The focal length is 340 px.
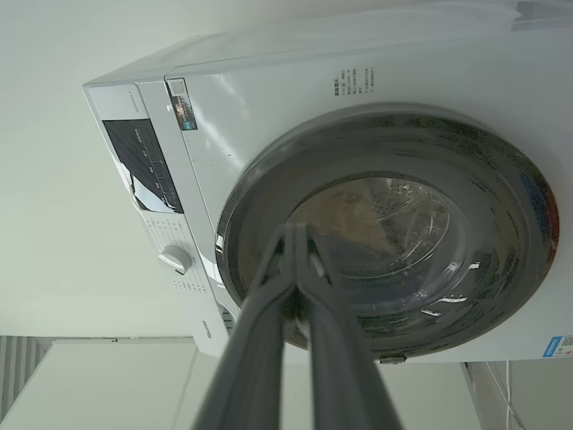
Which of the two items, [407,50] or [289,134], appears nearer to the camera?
[407,50]

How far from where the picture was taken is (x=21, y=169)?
115.0 centimetres

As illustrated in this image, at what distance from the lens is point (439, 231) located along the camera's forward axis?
567 millimetres

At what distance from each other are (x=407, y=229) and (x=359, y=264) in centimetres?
10.8

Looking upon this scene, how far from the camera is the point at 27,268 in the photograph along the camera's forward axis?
4.688 ft

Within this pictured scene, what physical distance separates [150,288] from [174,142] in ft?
3.73

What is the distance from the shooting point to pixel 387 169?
0.43 metres

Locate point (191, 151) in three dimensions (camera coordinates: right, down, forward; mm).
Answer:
(-130, -88, 473)

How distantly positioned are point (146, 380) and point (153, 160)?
4.314 feet

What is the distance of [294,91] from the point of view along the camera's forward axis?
1.358 ft

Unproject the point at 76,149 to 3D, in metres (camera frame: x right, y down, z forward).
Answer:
(-0.666, -0.208, 1.092)

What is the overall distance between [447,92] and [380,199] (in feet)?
0.63

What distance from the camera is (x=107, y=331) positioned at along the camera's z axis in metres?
1.65

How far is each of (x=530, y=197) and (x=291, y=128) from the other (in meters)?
0.31

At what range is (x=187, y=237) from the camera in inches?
22.50

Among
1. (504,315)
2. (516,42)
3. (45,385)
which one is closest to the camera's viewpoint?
(516,42)

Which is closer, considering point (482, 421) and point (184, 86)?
point (184, 86)

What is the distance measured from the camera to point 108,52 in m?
0.93

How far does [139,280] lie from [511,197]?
1363mm

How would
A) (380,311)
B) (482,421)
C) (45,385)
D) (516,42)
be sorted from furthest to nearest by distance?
(45,385)
(482,421)
(380,311)
(516,42)

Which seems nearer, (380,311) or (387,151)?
(387,151)

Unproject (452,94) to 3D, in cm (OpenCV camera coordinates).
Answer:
(19.5, -14.2, 40.0)

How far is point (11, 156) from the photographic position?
112.2cm
